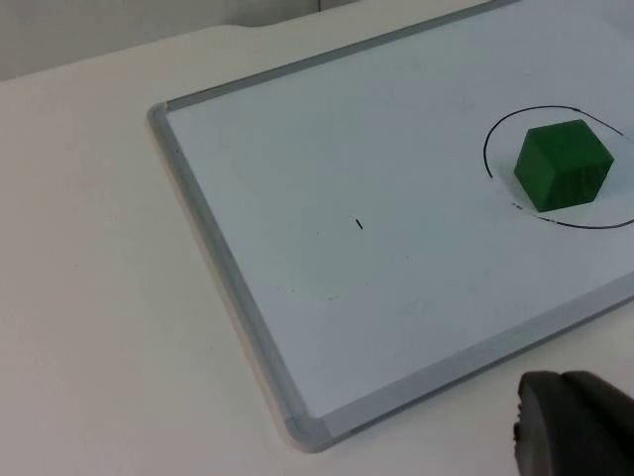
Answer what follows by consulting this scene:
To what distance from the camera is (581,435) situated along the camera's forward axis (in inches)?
3.60

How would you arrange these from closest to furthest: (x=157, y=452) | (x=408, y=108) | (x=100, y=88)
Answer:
1. (x=157, y=452)
2. (x=408, y=108)
3. (x=100, y=88)

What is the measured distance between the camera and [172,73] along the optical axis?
0.666 metres

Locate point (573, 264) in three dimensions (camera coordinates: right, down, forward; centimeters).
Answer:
(19.6, 1.2, 47.6)

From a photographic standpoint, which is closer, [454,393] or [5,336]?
[454,393]

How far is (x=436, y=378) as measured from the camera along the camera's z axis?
1.371 ft

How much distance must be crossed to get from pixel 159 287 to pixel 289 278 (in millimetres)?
102

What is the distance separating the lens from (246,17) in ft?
2.439

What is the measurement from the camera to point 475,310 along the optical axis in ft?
1.482

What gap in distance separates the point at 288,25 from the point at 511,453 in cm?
54.1

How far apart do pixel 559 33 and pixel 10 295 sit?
61.1 cm

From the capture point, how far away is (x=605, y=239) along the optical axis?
1.608 feet

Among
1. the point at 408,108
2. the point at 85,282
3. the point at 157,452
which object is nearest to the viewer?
the point at 157,452

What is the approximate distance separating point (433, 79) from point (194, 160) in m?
0.260

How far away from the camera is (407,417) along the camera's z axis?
1.321 feet

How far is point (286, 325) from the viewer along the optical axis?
17.73 inches

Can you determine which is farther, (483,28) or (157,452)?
(483,28)

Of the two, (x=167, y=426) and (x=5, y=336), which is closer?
(x=167, y=426)

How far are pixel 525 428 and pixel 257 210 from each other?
427 millimetres

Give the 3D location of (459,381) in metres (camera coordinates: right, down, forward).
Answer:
(0.094, 0.091, 0.417)

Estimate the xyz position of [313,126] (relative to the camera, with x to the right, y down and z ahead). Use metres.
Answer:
(-0.008, -0.120, 0.596)

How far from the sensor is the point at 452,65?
649 millimetres

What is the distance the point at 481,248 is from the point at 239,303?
0.198 meters
